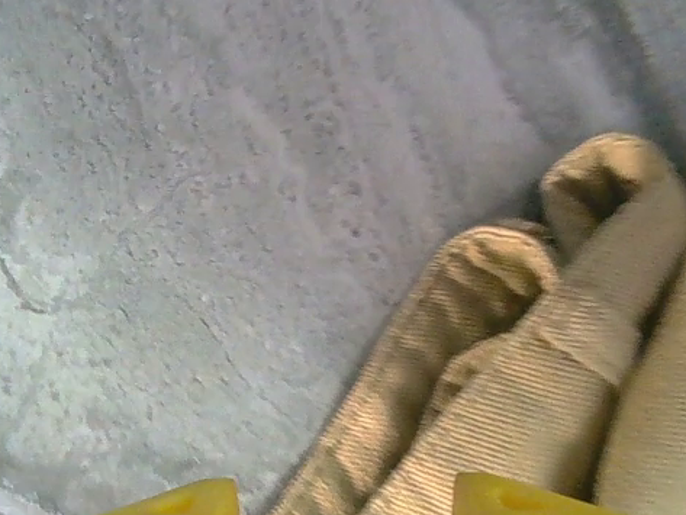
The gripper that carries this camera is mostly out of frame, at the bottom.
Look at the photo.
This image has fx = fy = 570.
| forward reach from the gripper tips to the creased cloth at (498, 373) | 41 millimetres. |
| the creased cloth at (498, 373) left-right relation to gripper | Right. |
